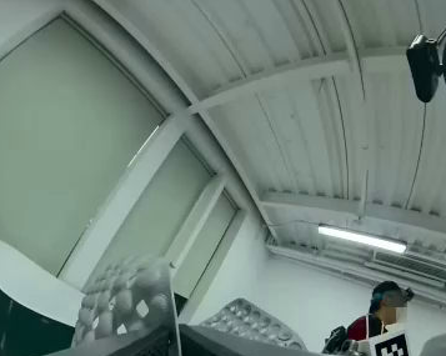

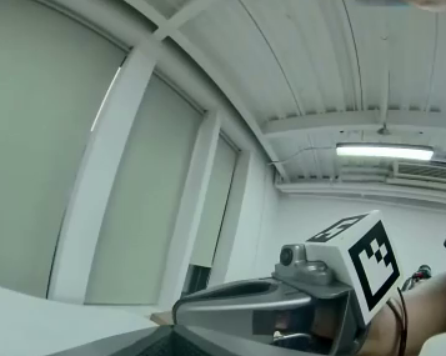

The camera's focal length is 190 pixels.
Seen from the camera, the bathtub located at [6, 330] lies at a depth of 0.24 m.
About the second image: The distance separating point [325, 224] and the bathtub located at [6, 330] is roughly 3.96 m.
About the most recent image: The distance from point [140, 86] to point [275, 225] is 3.15 m.
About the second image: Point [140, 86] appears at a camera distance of 1.38 m.
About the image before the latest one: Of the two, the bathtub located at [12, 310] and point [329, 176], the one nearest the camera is the bathtub located at [12, 310].
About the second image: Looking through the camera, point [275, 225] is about 3.58 m away.
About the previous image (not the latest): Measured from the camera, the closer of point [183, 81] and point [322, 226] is point [183, 81].
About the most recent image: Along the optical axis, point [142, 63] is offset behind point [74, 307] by 0.74 m.
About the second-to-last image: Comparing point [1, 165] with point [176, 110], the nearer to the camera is point [1, 165].
